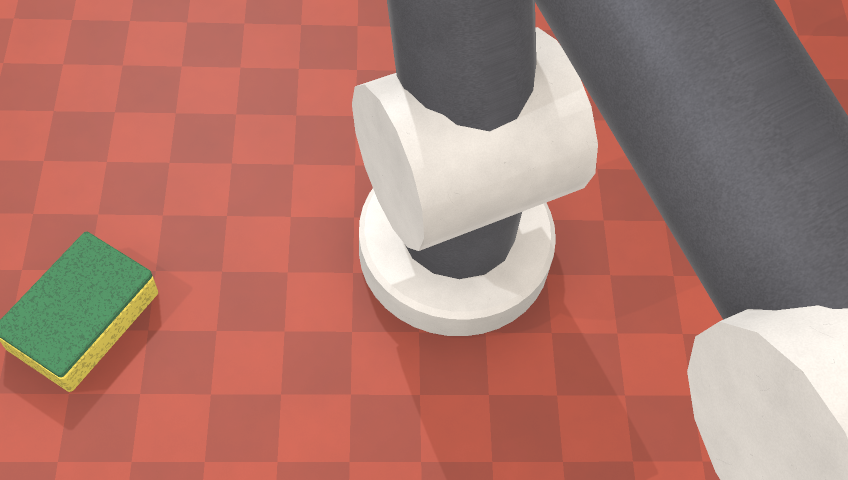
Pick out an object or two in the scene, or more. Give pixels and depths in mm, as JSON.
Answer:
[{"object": "sponge", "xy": [77, 310], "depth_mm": 714}]

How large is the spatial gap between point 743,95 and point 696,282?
1.331 feet

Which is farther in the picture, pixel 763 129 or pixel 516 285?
pixel 516 285

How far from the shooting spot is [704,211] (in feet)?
1.344

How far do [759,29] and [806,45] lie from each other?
0.551 metres

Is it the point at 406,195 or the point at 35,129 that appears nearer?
the point at 406,195

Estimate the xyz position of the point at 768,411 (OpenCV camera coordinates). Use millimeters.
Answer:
(129, 64, 395)

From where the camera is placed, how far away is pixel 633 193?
82.4 centimetres

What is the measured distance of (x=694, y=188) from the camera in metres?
0.410

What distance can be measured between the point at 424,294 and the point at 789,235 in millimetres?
367

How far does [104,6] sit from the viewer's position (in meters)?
0.893

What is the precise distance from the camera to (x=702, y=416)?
0.447 metres

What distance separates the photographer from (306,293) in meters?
0.765

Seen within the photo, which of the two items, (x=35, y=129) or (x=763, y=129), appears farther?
(x=35, y=129)

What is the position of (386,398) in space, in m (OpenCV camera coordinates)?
(-0.026, 0.109, 0.727)

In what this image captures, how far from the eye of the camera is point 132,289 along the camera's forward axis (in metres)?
0.724

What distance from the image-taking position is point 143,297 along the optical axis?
0.739m

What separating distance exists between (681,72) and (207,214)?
47.2 centimetres
